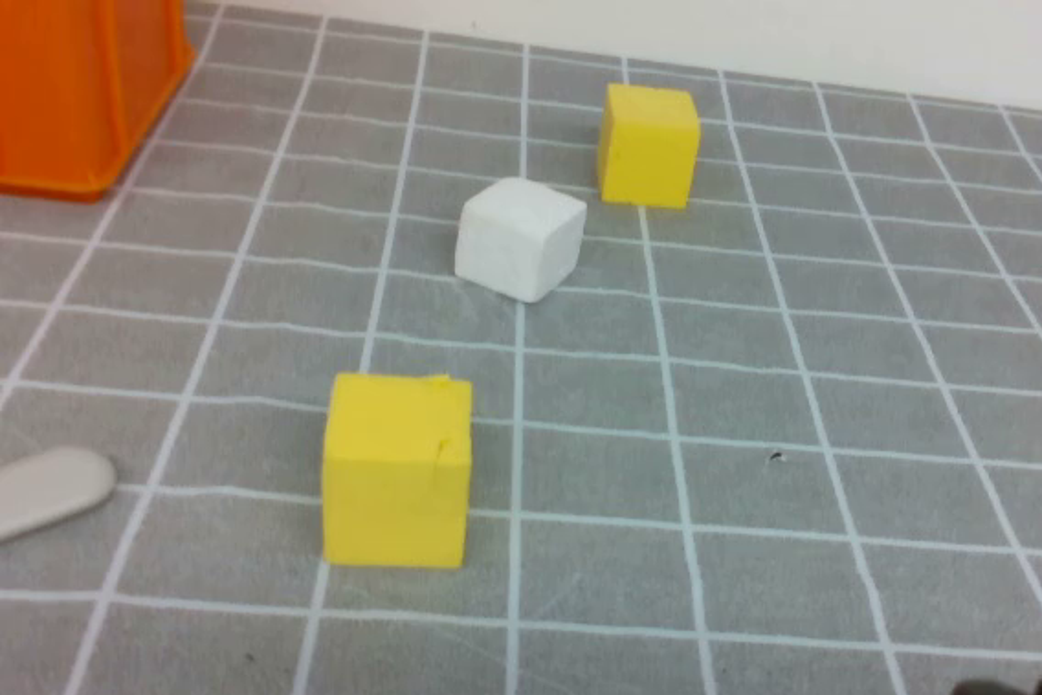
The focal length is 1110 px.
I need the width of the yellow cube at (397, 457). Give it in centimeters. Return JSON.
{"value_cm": 3.4}
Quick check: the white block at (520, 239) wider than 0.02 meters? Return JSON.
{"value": true}
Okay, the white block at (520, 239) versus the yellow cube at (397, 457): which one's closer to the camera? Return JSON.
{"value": "yellow cube"}
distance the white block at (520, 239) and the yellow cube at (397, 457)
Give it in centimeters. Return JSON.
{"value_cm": 13.2}
